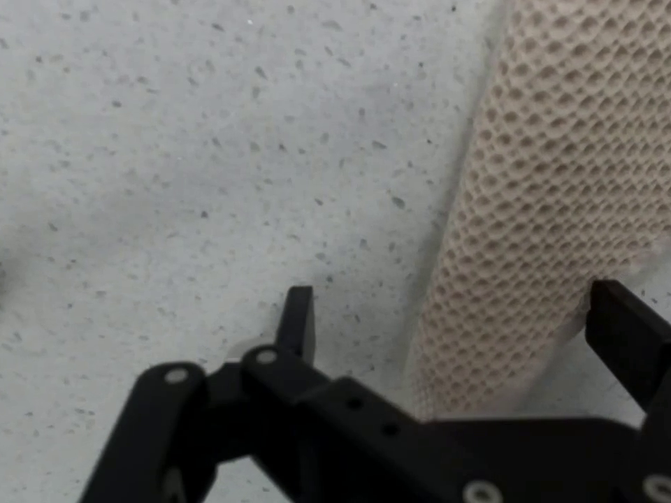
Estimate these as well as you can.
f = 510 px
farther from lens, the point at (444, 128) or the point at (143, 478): point at (444, 128)
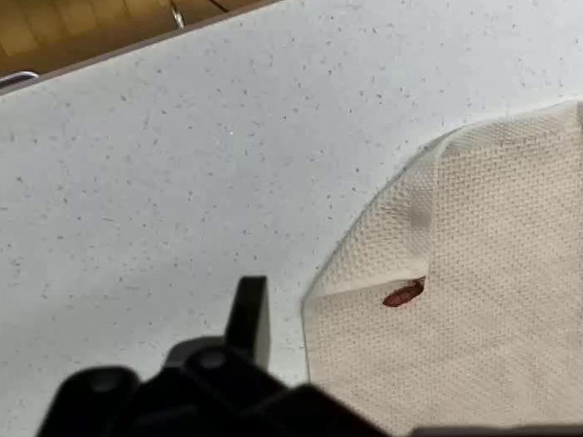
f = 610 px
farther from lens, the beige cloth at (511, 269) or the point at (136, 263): beige cloth at (511, 269)
